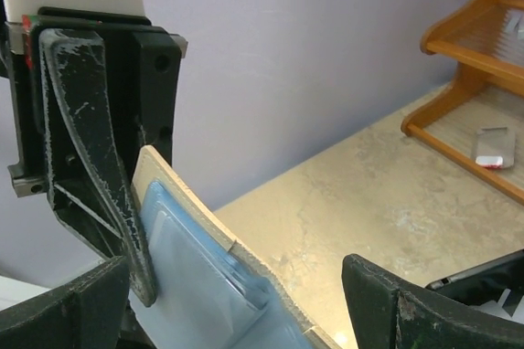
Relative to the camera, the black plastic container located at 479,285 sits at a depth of 41 cm.
